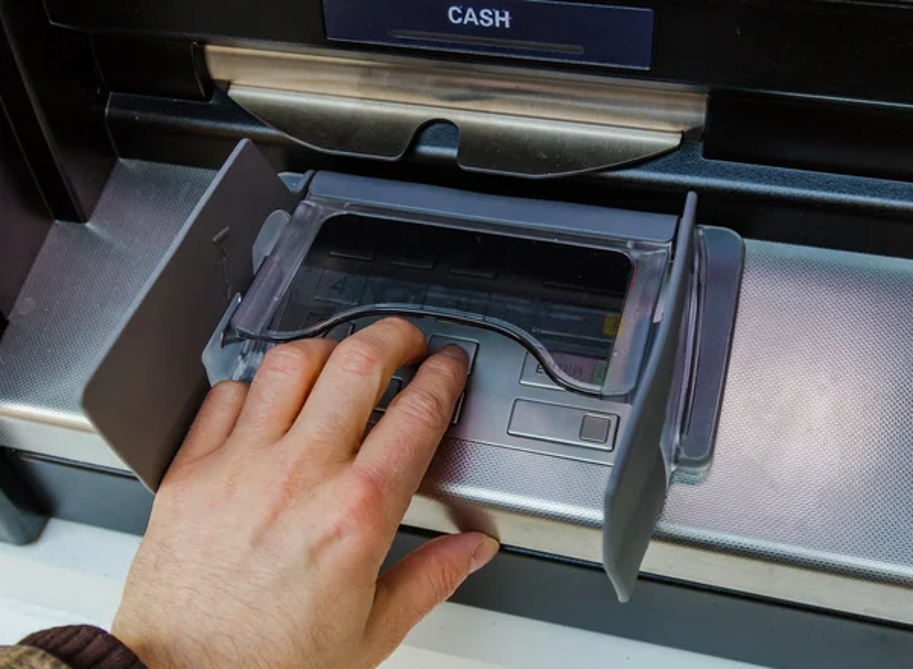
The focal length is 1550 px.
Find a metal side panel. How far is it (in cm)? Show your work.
Location: (180, 317)
Edges: (119, 453), (259, 152)
Span in the image = √((259 − 119)² + (453 − 152)²) = 332 px
True span ≈ 10.9 cm
Depth = focal length × true span / span in the image = 1550 × 10.9 / 332 = 50.9 cm
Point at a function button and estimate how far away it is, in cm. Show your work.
Location: (560, 424)
Edges: (510, 417), (615, 431)
Span in the image = √((615 − 510)² + (431 − 417)²) = 106 px
True span ≈ 3.5 cm
Depth = focal length × true span / span in the image = 1550 × 3.5 / 106 = 51.2 cm
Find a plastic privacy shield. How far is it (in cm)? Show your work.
Location: (469, 274)
Edges: (274, 253), (658, 292)
Span in the image = √((658 − 274)² + (292 − 253)²) = 386 px
True span ≈ 13.4 cm
Depth = focal length × true span / span in the image = 1550 × 13.4 / 386 = 53.8 cm
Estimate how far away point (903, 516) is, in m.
0.488
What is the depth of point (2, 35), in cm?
52.1
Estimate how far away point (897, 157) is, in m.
0.510
